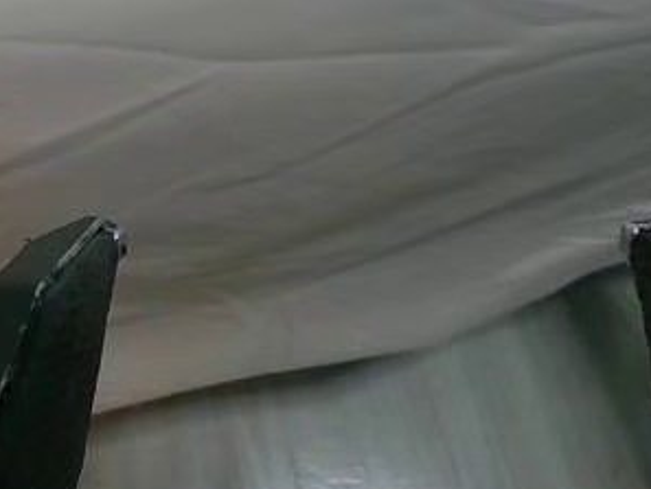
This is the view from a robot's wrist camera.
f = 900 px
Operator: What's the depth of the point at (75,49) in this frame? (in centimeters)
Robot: about 19.5cm
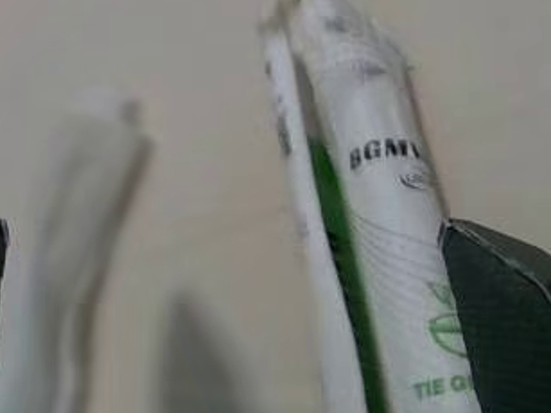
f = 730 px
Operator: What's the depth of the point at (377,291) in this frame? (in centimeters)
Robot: about 12.2cm
